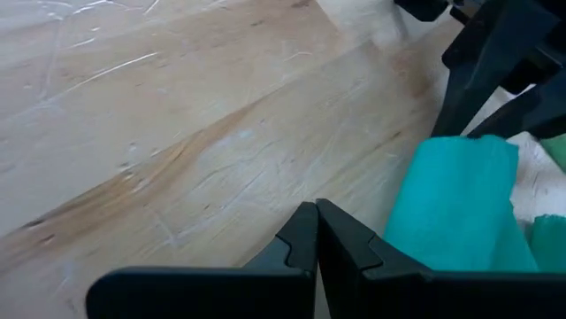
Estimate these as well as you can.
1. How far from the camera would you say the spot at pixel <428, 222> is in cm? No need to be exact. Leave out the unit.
11
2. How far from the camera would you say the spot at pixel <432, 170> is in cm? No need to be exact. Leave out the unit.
12
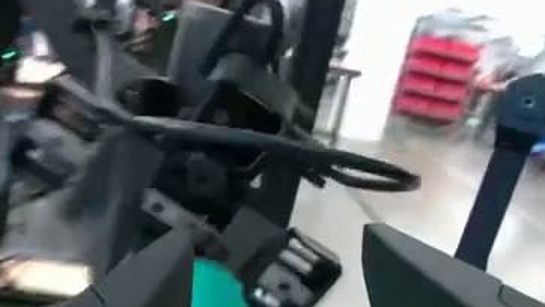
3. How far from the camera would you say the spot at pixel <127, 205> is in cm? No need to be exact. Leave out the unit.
22
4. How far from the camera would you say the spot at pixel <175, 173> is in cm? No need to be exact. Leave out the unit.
25
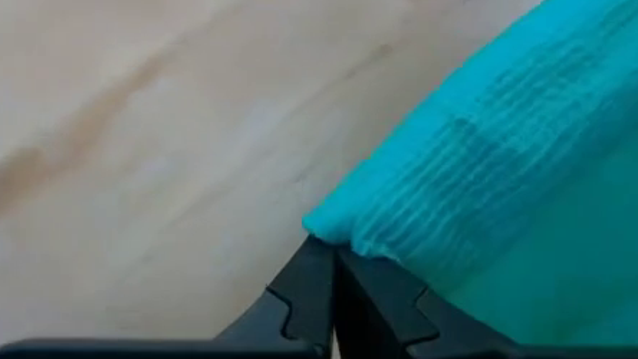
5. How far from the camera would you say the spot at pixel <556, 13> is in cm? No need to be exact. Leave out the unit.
11
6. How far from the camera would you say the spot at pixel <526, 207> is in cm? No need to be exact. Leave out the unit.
10
